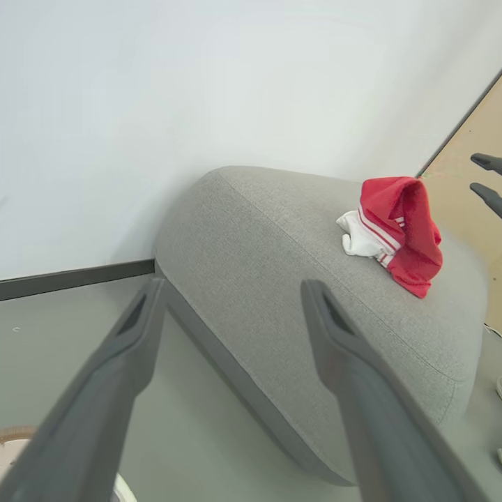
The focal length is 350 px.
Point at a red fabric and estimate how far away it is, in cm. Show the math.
Pixel: (393, 196)
Endpoints: (385, 178), (422, 297)
Size in pixels = √((422 − 385)² + (297 − 178)²) = 125 px
Physical size ≈ 17.5 cm
Depth = focal length × physical size ÷ size in pixels = 350 × 17.5 ÷ 125 = 49.0 cm
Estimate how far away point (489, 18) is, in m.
1.023
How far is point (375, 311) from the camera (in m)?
0.446
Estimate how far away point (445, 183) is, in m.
1.681
